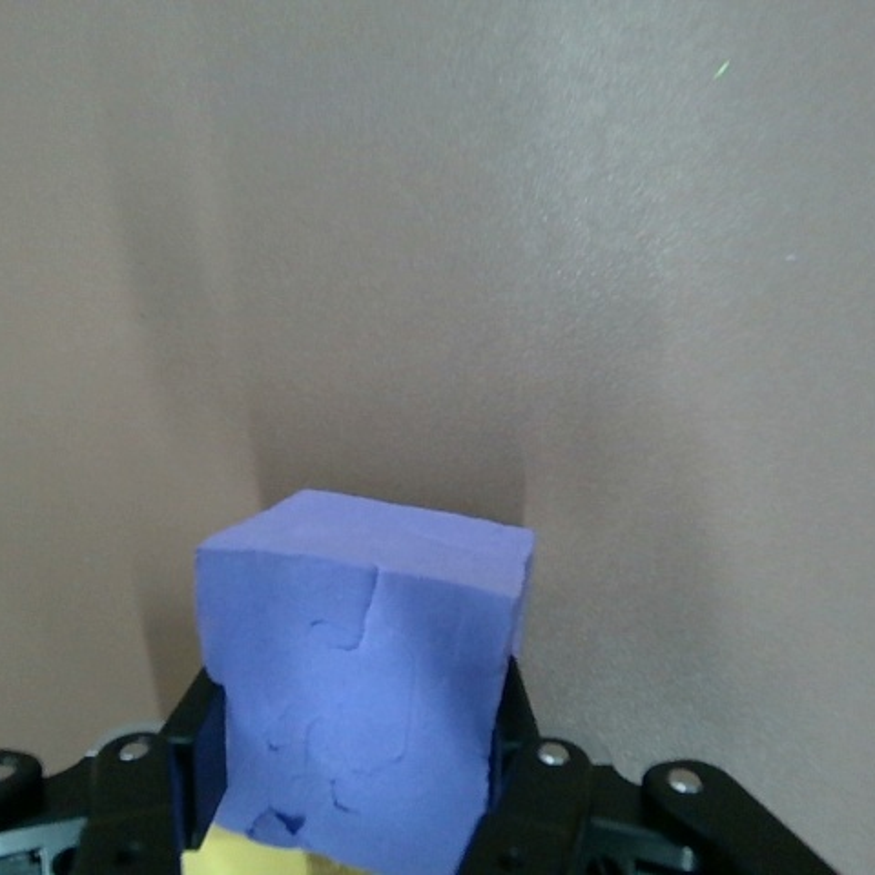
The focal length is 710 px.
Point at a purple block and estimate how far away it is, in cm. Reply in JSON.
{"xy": [361, 620], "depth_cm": 13.0}
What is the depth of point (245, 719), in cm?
13.8
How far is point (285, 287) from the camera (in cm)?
19.9
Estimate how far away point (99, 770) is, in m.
0.110
